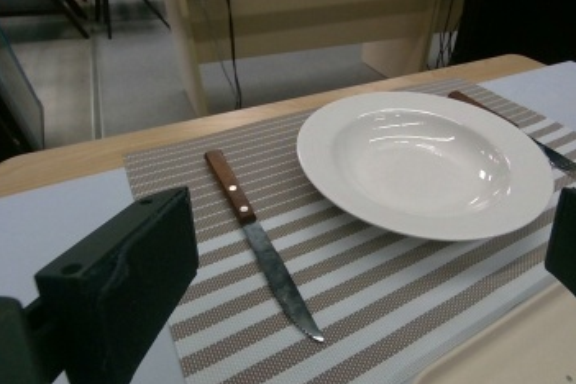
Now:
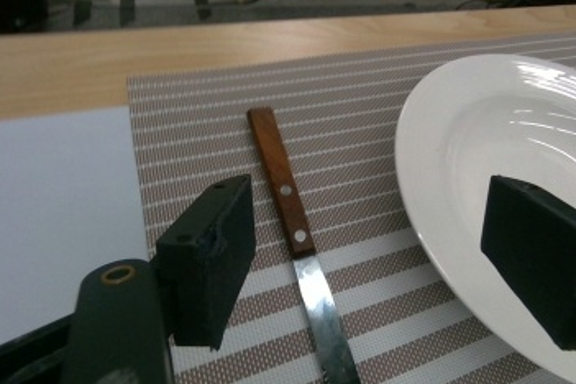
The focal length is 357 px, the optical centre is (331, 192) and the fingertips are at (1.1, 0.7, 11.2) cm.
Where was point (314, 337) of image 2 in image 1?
[260, 263]
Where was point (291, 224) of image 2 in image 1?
[238, 205]
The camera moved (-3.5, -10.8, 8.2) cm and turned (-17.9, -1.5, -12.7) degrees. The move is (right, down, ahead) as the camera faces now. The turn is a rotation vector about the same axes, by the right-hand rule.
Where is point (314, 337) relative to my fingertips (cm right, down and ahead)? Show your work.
In image 1: (260, 263)
Lens distortion: small
Corrected for the turn = (260, 263) rotated by (17.9, 1.5, 12.7) degrees = (269, 135)
Shift in y = 135 - 337 = -202 px
Pixels from centre = 135 - 192 = -57 px
Depth = (focal length * move down - pixels from centre * move ahead) / shift = (357 * (-10.8) - (-57) * 8.2) / (-202) = (-3855.6 - (-467.4)) / (-202) = -3388.2 / (-202) = 16.8 cm
Right of the camera = (x - centre x) * depth / focal length = (314 - 331) * 16.8 / 357 = -0.8 cm
Down from the camera = (y - centre y) * depth / focal length = (337 - 192) * 16.8 / 357 = 6.8 cm
Offset = (right, down, depth) - fingertips = (-0.8, 6.8, 16.8) - (1.1, 0.7, 11.2) = (-1.9, 6.1, 5.6) cm
Is that point where the fingertips would close? no
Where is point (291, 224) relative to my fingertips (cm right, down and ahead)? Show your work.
In image 1: (238, 205)
Lens distortion: small
Corrected for the turn = (238, 205) rotated by (17.9, 1.5, 12.7) degrees = (256, 71)
Shift in y = 71 - 224 = -153 px
Pixels from centre = 71 - 192 = -121 px
Depth = (focal length * move down - pixels from centre * move ahead) / shift = (357 * (-10.8) - (-121) * 8.2) / (-153) = (-3855.6 - (-992.2)) / (-153) = -2863.4 / (-153) = 18.7 cm
Right of the camera = (x - centre x) * depth / focal length = (291 - 331) * 18.7 / 357 = -2.1 cm
Down from the camera = (y - centre y) * depth / focal length = (224 - 192) * 18.7 / 357 = 1.7 cm
Offset = (right, down, depth) - fingertips = (-2.1, 1.7, 18.7) - (1.1, 0.7, 11.2) = (-3.2, 1.0, 7.5) cm
Is that point where the fingertips would close? no
